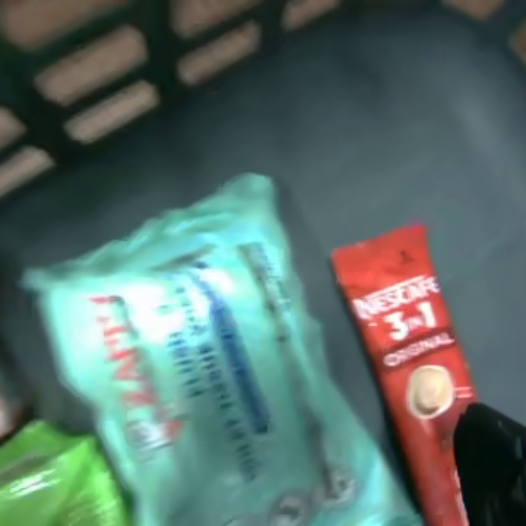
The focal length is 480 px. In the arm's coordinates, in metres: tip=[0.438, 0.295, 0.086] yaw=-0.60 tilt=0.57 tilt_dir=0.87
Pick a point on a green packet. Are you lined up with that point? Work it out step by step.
Green packet: pixel (47, 482)
Spot straight below the gripper: (210, 401)
Gap right in the picture ~ -0.047 m
Gap up in the picture ~ -0.025 m
Picture right, in the arm's axes = (cos(yaw), sin(yaw)) = (cos(-0.60), sin(-0.60)) = (0.825, -0.565)
Picture up, in the arm's axes = (-sin(yaw), cos(yaw)) = (0.565, 0.825)
Move = gap right * picture right + gap up * picture up = -0.047 * (0.825, -0.565) + (-0.025) * (0.565, 0.825) = (-0.053, 0.006) m
Target = tip + move = (0.438, 0.295) + (-0.053, 0.006) = (0.385, 0.301) m
Length of the move = sqrt((-0.053)**2 + 0.006**2) = 0.053 m
Lined up (within 0.02 m)? 0.053 >= 0.02, so no
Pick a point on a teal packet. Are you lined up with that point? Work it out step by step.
Teal packet: pixel (183, 328)
Spot straight below the gripper: (210, 401)
Gap right in the picture ~ -0.009 m
Gap up in the picture ~ 0.020 m
Picture right, in the arm's axes = (cos(yaw), sin(yaw)) = (cos(-0.60), sin(-0.60)) = (0.825, -0.565)
Picture up, in the arm's axes = (-sin(yaw), cos(yaw)) = (0.565, 0.825)
Move = gap right * picture right + gap up * picture up = -0.009 * (0.825, -0.565) + 0.020 * (0.565, 0.825) = (0.004, 0.022) m
Target = tip + move = (0.438, 0.295) + (0.004, 0.022) = (0.442, 0.317) m
Length of the move = sqrt(0.004**2 + 0.022**2) = 0.022 m
Lined up (within 0.02 m)? 0.022 >= 0.02, so no
